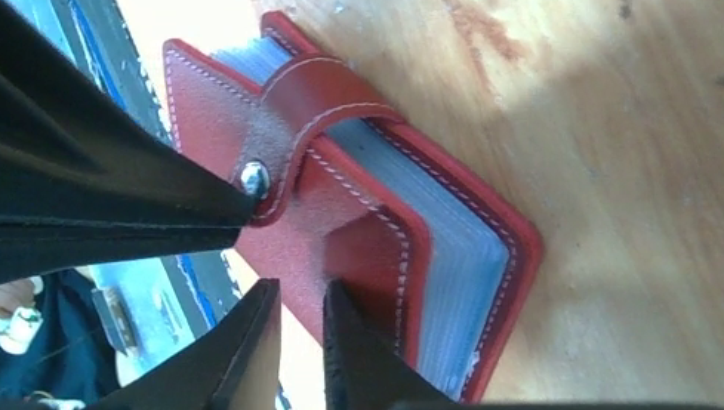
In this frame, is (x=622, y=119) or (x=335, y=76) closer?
(x=622, y=119)

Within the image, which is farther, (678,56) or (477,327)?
(477,327)

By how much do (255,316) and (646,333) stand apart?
6.8 cm

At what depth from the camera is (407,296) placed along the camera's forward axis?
118 mm

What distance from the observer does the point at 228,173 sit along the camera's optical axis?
16.0 cm

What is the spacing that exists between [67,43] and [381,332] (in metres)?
0.374

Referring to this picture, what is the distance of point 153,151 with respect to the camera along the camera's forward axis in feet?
0.437

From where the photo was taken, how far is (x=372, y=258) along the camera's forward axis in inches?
4.83

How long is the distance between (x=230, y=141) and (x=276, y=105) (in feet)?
0.075

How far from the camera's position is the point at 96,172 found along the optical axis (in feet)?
0.373

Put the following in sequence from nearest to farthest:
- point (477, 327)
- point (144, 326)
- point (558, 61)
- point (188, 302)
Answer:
point (558, 61) → point (477, 327) → point (188, 302) → point (144, 326)

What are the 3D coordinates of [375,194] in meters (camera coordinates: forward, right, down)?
(0.118, 0.002, -0.002)

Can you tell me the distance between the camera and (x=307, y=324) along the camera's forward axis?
161mm

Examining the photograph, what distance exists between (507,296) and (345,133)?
4.9 cm

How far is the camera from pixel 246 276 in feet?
0.908

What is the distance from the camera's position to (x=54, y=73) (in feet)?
0.431

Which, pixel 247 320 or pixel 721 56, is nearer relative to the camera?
pixel 721 56

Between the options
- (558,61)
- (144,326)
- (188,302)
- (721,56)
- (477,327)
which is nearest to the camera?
(721,56)

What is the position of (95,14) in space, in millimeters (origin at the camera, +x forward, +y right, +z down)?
(339, -145, -104)

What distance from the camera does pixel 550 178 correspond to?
117 millimetres

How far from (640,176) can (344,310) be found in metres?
0.056

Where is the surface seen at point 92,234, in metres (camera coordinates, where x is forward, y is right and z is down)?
(0.116, -0.050, 0.006)

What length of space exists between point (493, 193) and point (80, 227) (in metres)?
0.079
